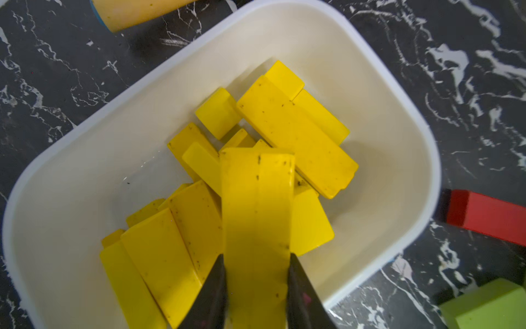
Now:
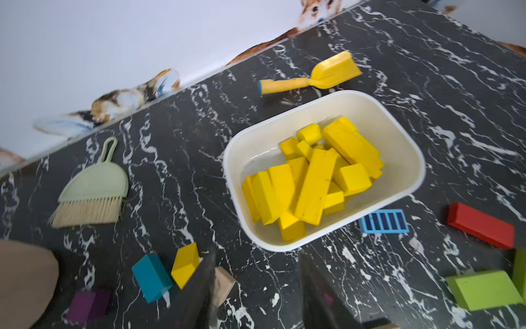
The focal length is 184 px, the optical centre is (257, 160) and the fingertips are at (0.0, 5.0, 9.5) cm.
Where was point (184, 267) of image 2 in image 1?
out of view
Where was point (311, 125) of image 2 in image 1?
[217, 92]
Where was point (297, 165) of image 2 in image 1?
[193, 206]
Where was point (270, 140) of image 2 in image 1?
[148, 137]
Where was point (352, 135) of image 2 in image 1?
[293, 109]
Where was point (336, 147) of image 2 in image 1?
[267, 141]
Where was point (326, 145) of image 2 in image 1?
[251, 132]
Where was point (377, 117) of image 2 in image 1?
[342, 52]
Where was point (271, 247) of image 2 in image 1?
out of view
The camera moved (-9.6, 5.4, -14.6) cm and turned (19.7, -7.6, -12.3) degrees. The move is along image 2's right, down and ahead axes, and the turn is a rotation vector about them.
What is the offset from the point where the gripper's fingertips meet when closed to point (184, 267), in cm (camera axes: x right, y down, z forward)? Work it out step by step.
Same point in image 1: out of view, so can't triangulate
Estimated depth: about 23.8 cm
Right of the camera: about -9.4 cm
Down from the camera: about 13.0 cm
From the fingertips = (right, down, depth) - fingertips = (-9.4, 13.0, 23.8) - (0.0, 5.0, 9.5) = (-9.4, 8.0, 14.3) cm
Between the fingers? no
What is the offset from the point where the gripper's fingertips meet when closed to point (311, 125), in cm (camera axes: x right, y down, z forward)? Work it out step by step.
Same point in image 1: (217, 92)
Lens distortion: small
With the camera's turn undone = (217, 92) rotated by (-19.7, 7.6, 12.3) degrees = (251, 154)
Shift in x = 251 - 311 = -60 px
Pixels from centre = 251 - 257 = -6 px
Depth = (focal length * move right - pixels from centre * move ahead) / shift = (184 * (-9.6) - (-6) * (-14.6)) / (-60) = (-1766.4 - 87.6) / (-60) = -1854 / (-60) = 30.9 cm
Right of the camera: about 9.1 cm
Down from the camera: about -5.5 cm
From the fingertips = (right, down, depth) - fingertips = (9.1, -5.5, 30.9) - (0.0, 5.0, 9.5) = (9.1, -10.5, 21.4) cm
Between the fingers? no
